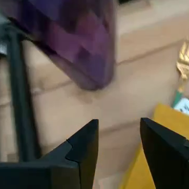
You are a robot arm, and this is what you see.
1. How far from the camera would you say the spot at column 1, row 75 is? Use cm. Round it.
26 cm
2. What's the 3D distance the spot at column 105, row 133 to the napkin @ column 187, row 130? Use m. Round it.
0.09 m
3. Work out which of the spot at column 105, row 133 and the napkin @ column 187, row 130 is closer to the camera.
the napkin @ column 187, row 130
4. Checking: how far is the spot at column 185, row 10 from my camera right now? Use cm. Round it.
24 cm
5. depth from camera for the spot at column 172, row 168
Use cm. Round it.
6 cm
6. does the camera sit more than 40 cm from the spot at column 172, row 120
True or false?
false
